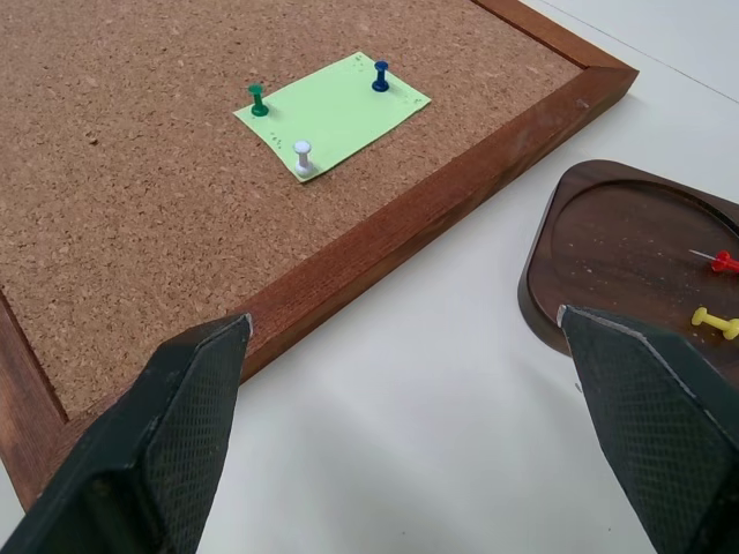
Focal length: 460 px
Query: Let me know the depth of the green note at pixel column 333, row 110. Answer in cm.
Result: The green note at pixel column 333, row 110 sits about 20.3 centimetres away.
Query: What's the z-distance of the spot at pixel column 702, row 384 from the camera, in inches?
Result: Estimated at 2.5 inches.
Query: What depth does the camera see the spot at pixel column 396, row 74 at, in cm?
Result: Estimated at 21.8 centimetres.
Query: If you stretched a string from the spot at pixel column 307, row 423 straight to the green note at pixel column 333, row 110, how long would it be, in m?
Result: Approximately 0.134 metres.
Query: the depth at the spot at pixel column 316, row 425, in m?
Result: Roughly 0.151 metres.
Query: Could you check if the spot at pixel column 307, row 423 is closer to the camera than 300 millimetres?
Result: yes
